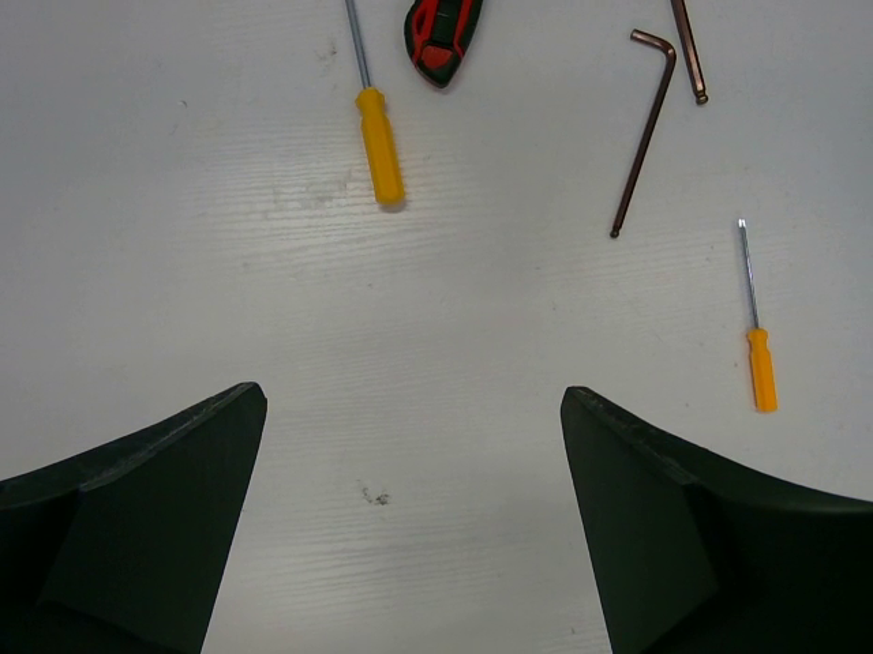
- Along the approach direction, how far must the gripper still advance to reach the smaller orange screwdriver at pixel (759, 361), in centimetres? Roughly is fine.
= 11
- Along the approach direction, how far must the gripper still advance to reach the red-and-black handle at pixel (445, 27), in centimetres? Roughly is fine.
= 25
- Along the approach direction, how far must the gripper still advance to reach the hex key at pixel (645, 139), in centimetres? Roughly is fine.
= 22
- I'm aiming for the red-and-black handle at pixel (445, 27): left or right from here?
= right
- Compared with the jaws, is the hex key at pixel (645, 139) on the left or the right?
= right
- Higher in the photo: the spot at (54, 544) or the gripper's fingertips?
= the gripper's fingertips
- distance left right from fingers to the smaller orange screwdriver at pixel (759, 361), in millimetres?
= 203 right
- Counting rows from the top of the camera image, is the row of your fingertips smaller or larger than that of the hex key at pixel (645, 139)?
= larger
